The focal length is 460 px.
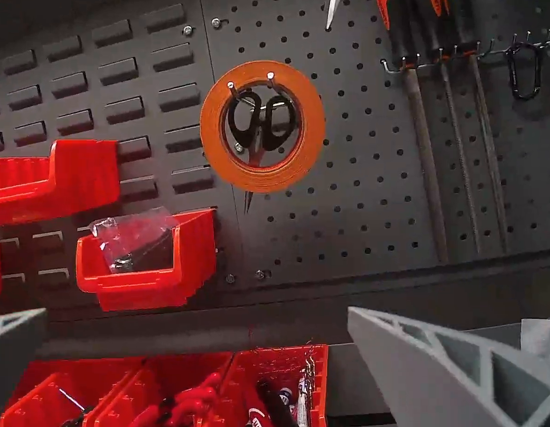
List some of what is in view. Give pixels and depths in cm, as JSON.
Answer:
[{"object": "little black scissors", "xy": [260, 121], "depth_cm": 43.7}, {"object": "pegboard", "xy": [381, 121], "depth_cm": 50.7}]

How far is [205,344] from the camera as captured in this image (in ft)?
1.845

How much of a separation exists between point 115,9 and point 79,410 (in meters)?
0.498

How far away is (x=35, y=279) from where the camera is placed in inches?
22.68

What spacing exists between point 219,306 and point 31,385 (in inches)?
10.83

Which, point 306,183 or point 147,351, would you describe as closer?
point 306,183

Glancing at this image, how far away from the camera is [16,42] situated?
55.1 centimetres

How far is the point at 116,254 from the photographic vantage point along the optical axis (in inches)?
16.55

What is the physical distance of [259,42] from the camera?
1.692ft

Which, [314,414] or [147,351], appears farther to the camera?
[147,351]

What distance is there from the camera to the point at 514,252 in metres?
0.497

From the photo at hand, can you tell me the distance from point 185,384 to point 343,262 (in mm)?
231

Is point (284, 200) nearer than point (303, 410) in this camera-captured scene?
No

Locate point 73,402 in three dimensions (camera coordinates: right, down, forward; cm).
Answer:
(-22.6, 22.1, 48.7)

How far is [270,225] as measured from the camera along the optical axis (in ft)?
1.742

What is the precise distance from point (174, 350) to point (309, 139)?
33.3 cm

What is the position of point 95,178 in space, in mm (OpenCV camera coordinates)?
(-195, -38, 475)

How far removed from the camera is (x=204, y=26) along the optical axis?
521 mm
